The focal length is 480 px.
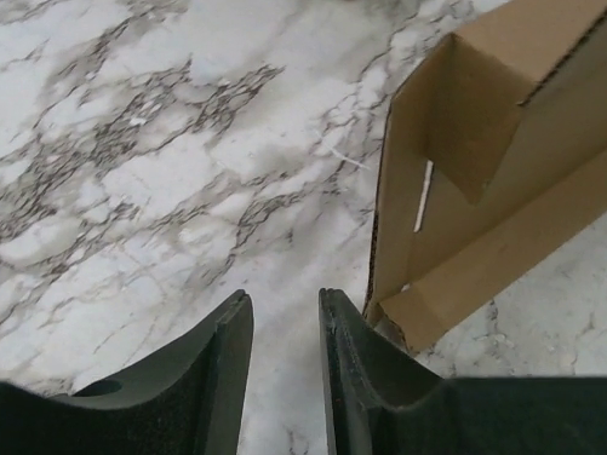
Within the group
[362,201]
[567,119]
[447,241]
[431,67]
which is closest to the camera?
[431,67]

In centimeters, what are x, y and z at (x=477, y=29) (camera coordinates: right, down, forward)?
(4.5, -5.1, 12.2)

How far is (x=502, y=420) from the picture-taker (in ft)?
0.103

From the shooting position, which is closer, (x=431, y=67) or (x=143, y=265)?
(x=431, y=67)

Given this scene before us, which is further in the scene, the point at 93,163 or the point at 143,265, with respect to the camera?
the point at 93,163

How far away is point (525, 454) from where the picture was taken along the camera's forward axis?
30 millimetres

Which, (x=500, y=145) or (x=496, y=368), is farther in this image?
(x=496, y=368)

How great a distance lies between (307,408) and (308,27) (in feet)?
0.763

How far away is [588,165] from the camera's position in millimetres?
258

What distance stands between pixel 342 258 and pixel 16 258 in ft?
0.520

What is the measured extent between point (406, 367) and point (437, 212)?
105mm

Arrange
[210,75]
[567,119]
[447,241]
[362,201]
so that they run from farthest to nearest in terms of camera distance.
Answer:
[210,75], [362,201], [447,241], [567,119]

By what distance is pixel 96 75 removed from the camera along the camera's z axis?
285mm

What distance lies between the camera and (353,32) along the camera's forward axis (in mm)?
308

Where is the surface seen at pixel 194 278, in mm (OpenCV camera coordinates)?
(-52, 25, 227)

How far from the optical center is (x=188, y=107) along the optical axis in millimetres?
276

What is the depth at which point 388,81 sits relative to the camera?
28.9 cm

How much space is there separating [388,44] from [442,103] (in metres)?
0.187

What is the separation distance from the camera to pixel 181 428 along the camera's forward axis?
0.067 m

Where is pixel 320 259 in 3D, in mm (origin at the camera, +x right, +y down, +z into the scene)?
(8, 16, 234)

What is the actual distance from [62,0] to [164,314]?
23.2cm

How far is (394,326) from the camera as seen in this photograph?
207mm

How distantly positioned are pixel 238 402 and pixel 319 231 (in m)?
0.130
